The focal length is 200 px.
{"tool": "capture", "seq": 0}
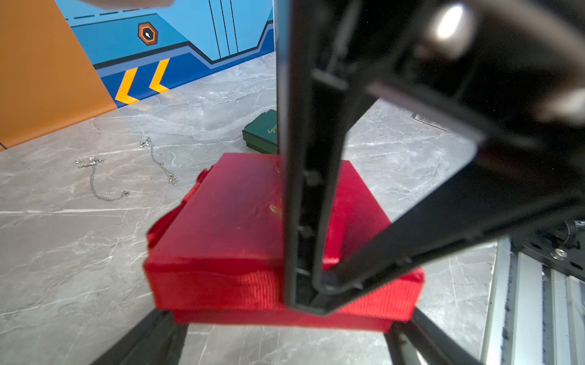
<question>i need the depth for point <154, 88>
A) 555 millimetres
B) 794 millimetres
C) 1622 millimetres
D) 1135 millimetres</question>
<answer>A)</answer>
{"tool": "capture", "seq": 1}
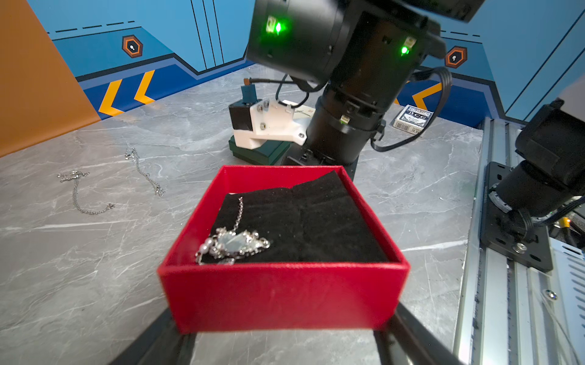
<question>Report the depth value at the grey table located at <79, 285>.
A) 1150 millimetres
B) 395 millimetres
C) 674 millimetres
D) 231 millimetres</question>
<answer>D)</answer>
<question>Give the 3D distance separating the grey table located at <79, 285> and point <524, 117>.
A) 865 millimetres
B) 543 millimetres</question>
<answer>A)</answer>
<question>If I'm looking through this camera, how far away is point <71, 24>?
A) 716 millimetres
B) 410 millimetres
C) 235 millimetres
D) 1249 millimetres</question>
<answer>B)</answer>
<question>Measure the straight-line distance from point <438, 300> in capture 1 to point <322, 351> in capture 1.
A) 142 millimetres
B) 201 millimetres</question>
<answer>A)</answer>
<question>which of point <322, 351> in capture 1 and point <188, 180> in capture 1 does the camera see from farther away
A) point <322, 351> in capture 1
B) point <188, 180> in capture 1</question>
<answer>B)</answer>
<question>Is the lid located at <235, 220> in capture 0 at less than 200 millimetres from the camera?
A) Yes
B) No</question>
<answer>A)</answer>
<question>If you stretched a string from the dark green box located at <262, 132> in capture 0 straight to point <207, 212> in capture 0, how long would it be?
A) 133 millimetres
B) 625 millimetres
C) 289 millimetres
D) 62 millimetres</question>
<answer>C)</answer>
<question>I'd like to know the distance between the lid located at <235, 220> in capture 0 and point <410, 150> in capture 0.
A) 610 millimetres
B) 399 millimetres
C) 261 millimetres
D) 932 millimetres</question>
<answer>B)</answer>
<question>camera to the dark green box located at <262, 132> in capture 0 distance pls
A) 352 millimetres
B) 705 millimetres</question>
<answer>A)</answer>
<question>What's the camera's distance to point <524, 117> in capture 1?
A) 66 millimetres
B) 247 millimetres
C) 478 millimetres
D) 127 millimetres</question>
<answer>C)</answer>
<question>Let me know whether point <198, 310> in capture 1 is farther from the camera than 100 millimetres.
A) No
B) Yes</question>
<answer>A)</answer>
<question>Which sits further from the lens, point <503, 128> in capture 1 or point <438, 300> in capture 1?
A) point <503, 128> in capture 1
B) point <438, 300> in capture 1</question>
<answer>A)</answer>
